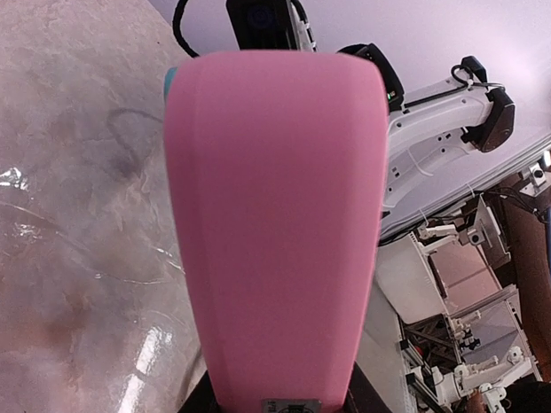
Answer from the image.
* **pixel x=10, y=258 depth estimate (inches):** 5.8
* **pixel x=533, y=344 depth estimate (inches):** 120.2
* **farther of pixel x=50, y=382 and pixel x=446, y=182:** pixel x=446, y=182
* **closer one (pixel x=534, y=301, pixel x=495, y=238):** pixel x=495, y=238
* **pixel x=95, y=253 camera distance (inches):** 8.2
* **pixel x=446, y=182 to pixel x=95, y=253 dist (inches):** 31.7
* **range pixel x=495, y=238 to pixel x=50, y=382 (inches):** 36.0
